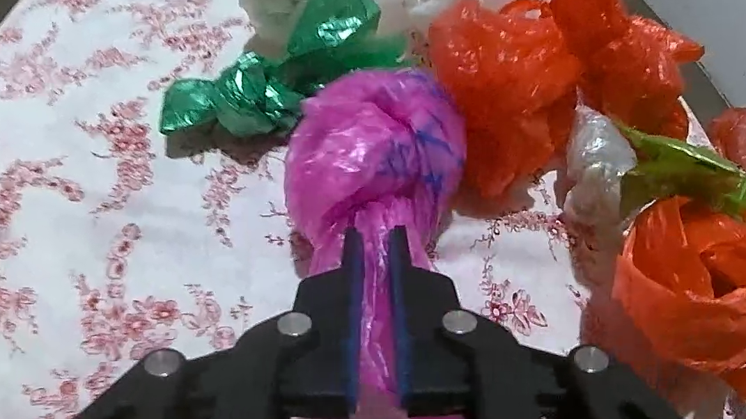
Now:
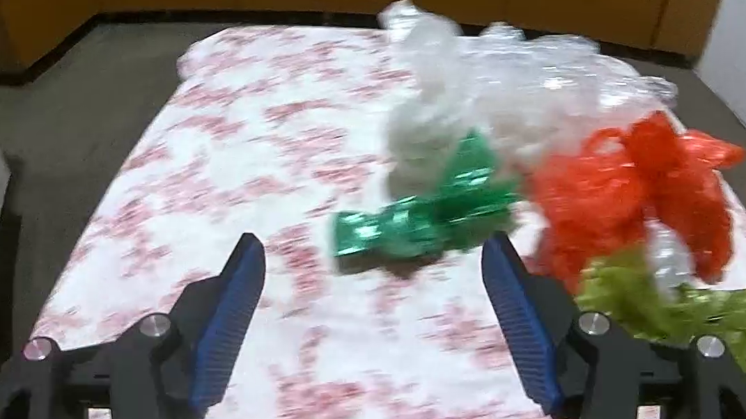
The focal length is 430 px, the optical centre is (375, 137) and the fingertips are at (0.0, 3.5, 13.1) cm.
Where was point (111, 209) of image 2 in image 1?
out of view
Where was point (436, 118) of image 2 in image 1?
out of view
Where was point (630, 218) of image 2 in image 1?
[556, 98]
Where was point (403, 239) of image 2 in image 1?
[242, 107]
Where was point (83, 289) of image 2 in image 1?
out of view
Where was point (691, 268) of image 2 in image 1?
[634, 164]
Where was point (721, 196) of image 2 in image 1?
[674, 84]
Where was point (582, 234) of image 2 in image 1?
[494, 108]
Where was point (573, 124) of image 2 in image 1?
out of view
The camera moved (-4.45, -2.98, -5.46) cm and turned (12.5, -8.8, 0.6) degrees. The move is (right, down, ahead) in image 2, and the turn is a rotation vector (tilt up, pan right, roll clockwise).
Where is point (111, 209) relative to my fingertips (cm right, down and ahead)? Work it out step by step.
Match in image 1: out of view, so can't triangulate
Estimated depth ~ 25.9 cm
Right of the camera ~ -18.7 cm
Down from the camera ~ 5.1 cm
From the fingertips = (right, down, depth) - fingertips = (-18.7, 5.1, 25.9) - (0.0, 3.5, 13.1) = (-18.7, 1.6, 12.8) cm
Between the fingers? no
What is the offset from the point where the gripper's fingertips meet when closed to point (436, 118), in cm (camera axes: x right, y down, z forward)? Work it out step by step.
Match in image 1: out of view, so can't triangulate
Estimated depth ~ 26.8 cm
Right of the camera = (x - centre x) * depth / focal length = (436 - 375) * 26.8 / 430 = 3.8 cm
Down from the camera = (y - centre y) * depth / focal length = (118 - 137) * 26.8 / 430 = -1.2 cm
From the fingertips = (right, down, depth) - fingertips = (3.8, -1.2, 26.8) - (0.0, 3.5, 13.1) = (3.8, -4.7, 13.7) cm
Between the fingers? no
